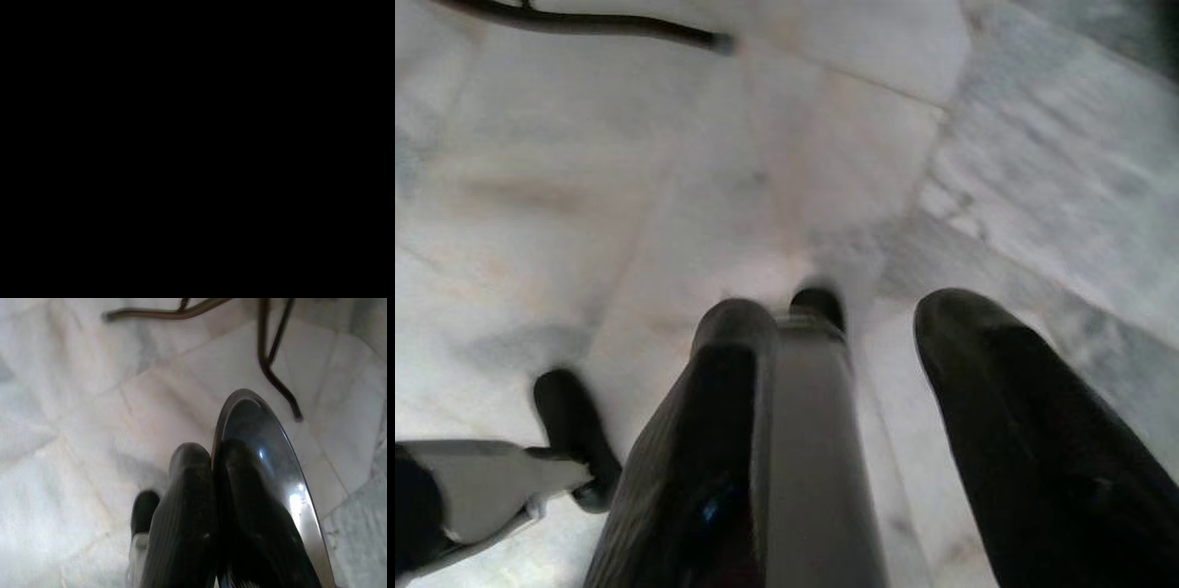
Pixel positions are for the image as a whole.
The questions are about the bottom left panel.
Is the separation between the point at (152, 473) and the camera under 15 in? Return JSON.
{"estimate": false}

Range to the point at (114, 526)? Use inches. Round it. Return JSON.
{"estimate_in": 24}

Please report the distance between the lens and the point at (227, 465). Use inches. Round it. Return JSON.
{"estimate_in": 3}

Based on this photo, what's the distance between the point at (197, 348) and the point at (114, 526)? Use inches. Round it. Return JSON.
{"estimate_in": 21}

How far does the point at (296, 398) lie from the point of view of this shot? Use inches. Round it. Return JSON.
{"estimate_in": 32}

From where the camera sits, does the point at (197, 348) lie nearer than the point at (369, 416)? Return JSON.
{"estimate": true}

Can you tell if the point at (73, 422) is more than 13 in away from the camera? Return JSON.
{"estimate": true}

